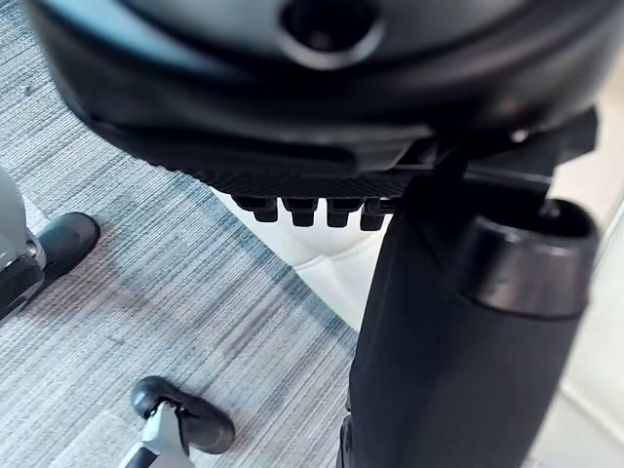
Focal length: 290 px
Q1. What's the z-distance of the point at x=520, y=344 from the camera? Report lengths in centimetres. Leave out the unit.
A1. 4.4

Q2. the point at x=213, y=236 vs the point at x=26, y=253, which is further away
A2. point at x=213, y=236

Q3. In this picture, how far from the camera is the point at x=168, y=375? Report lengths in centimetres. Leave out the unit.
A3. 51.3

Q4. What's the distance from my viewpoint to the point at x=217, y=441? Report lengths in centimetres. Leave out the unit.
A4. 49.5

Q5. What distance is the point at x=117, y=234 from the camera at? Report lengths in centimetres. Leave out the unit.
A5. 51.1

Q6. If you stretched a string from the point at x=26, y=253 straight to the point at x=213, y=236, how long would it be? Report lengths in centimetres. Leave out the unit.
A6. 25.4

